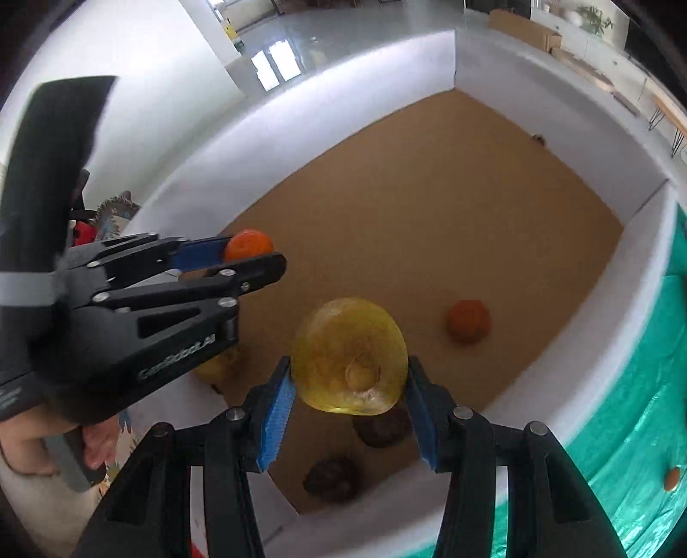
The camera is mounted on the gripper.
Between the large yellow fruit near x=349, y=356 and the orange near x=249, y=244, the one that lies farther from the camera is the orange.
From the camera's viewpoint, the farther of point x=345, y=228 and point x=151, y=179 is point x=151, y=179.
Relative to the camera, point x=285, y=218 sits at a depth of 25.0 centimetres.
Depth comparison of point x=504, y=335 and point x=384, y=94: the farther is point x=384, y=94.
Point x=509, y=302 is at a depth of 18.4 centimetres.
